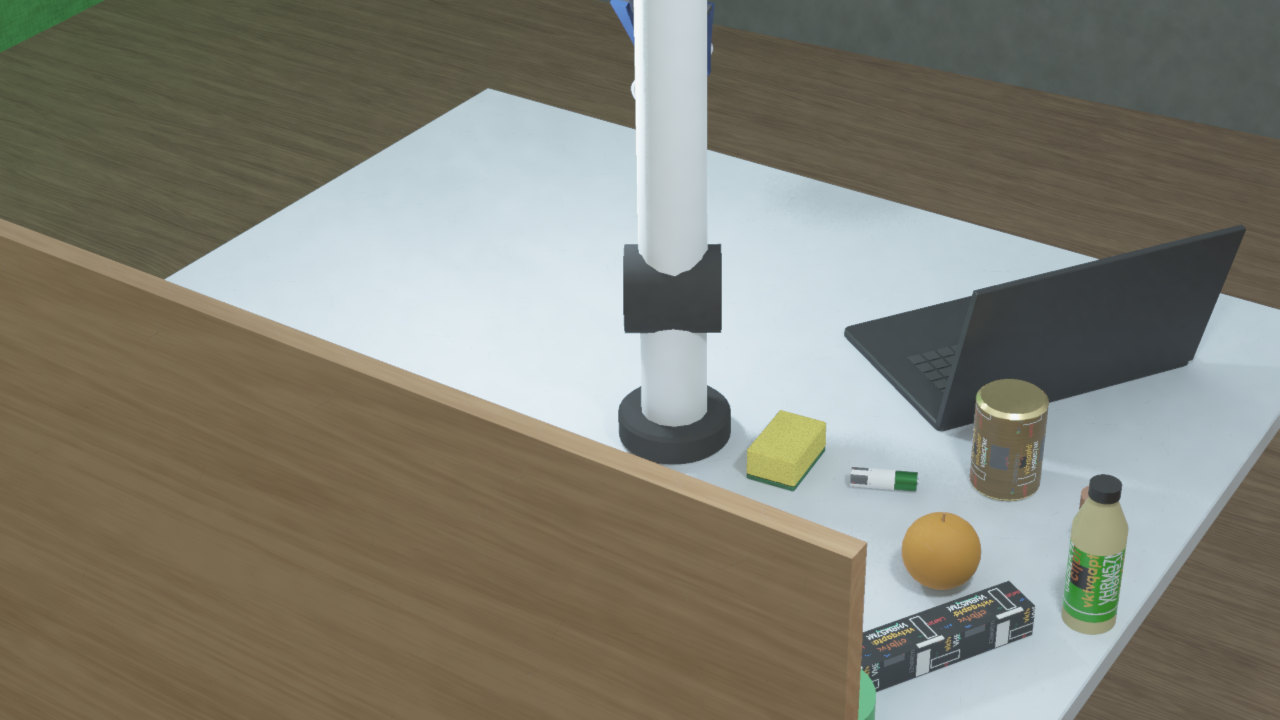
<question>From the camera, how far is the battery seen at (884, 479)?
A: 51 cm
B: 105 cm
C: 432 cm
D: 212 cm</question>
<answer>D</answer>
<question>Quick check: how far is the battery seen at (884, 479) from the laptop seen at (1054, 328)?
A: 25 cm
B: 14 cm
C: 5 cm
D: 8 cm</question>
<answer>A</answer>
<question>What's the distance from my viewpoint to the laptop seen at (1054, 328)?
A: 217 cm
B: 456 cm</question>
<answer>A</answer>
<question>how far apart the sponge seen at (786, 450) and the can seen at (1008, 439)
A: 12 cm
B: 92 cm
C: 46 cm
D: 23 cm</question>
<answer>D</answer>
<question>Depth of the sponge seen at (786, 450) from the viewer?
A: 99 cm
B: 213 cm</question>
<answer>B</answer>
